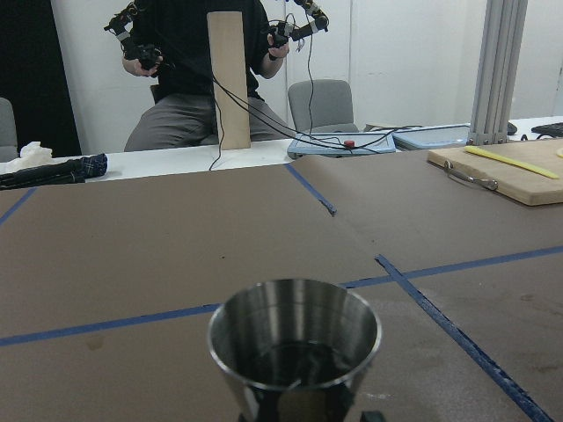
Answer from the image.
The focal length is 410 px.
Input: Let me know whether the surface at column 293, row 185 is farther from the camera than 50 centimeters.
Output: Yes.
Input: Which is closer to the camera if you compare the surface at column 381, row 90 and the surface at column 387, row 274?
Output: Checking the surface at column 381, row 90 against the surface at column 387, row 274, the one with less depth is the surface at column 387, row 274.
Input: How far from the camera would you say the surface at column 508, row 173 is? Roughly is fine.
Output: The z-distance from the camera to the surface at column 508, row 173 is 56 centimeters.
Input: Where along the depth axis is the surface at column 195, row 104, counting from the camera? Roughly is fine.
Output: The surface at column 195, row 104 appears at a camera distance of 155 centimeters.
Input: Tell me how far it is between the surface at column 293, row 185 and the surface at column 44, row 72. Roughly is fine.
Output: Going straight from the surface at column 293, row 185 to the surface at column 44, row 72 covers 202 centimeters.
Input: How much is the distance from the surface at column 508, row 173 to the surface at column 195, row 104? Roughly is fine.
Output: A straight line from the surface at column 508, row 173 to the surface at column 195, row 104 would be 123 centimeters long.
